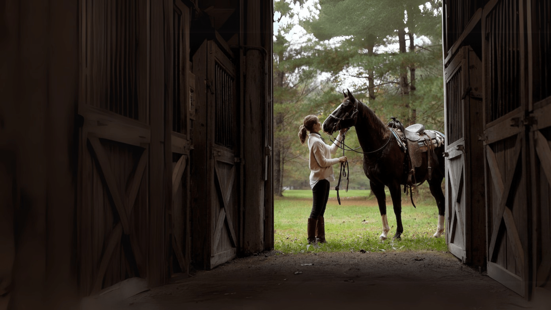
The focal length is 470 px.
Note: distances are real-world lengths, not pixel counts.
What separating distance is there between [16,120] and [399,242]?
19.9 feet

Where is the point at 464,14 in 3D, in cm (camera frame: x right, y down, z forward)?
(240, -179, 595)

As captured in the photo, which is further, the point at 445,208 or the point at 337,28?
the point at 337,28

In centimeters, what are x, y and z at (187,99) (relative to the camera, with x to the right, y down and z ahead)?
(-89, -56, 472)

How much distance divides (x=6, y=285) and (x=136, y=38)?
2020 millimetres

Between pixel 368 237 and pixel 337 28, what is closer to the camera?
pixel 368 237

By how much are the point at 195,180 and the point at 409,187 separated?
469 cm

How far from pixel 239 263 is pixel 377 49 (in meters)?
14.6

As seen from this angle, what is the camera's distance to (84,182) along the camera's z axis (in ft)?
9.34

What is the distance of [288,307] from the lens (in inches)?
140

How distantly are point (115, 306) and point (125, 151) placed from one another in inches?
43.8

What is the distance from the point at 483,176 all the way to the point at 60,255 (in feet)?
14.3

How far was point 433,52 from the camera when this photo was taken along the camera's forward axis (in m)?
16.2

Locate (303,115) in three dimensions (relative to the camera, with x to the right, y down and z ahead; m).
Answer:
(1.08, -1.54, 18.09)

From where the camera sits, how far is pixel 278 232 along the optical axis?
9797 millimetres

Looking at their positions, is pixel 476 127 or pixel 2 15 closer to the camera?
pixel 2 15

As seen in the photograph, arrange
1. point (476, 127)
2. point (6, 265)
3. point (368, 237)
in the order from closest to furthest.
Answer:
point (6, 265), point (476, 127), point (368, 237)

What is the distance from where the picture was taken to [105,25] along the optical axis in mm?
3236

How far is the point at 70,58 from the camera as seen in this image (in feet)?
9.12

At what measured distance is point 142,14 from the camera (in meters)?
3.79

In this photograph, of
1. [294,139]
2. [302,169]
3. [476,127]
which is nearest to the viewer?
[476,127]

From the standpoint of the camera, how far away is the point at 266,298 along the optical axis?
12.6 feet

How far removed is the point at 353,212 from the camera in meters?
15.2
